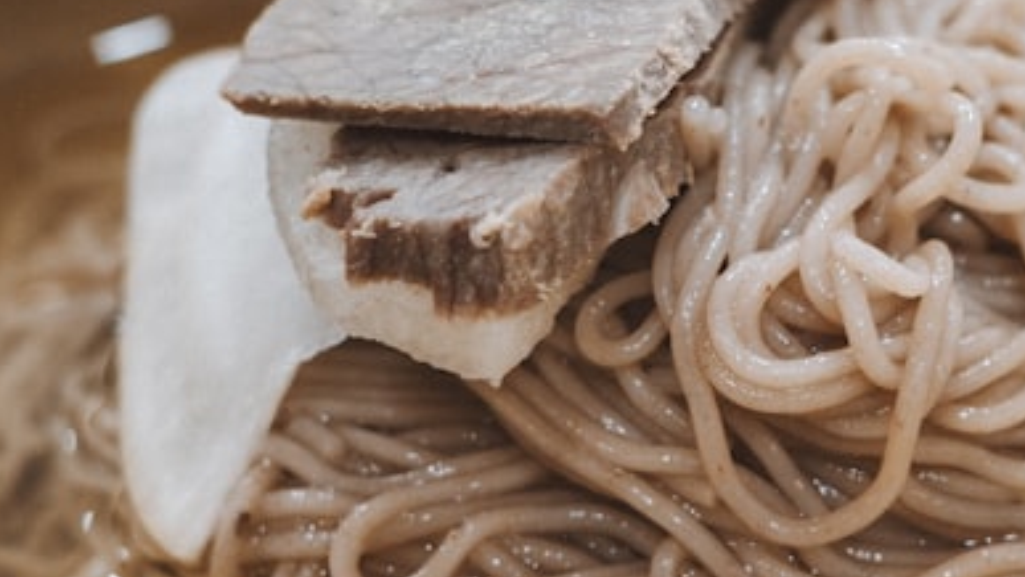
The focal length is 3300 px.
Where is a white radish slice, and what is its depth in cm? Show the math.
Location: (205, 303)
Opposite edges: (199, 557), (205, 54)
Apparent span = √((205 - 199)² + (557 - 54)²) = 503 px
True span ≈ 4.0 cm
Distance = focal length · true span / apparent span = 3300 · 4.0 / 503 = 26.2 cm
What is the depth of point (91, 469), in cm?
27.3
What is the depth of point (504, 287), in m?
0.226
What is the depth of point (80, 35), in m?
0.319
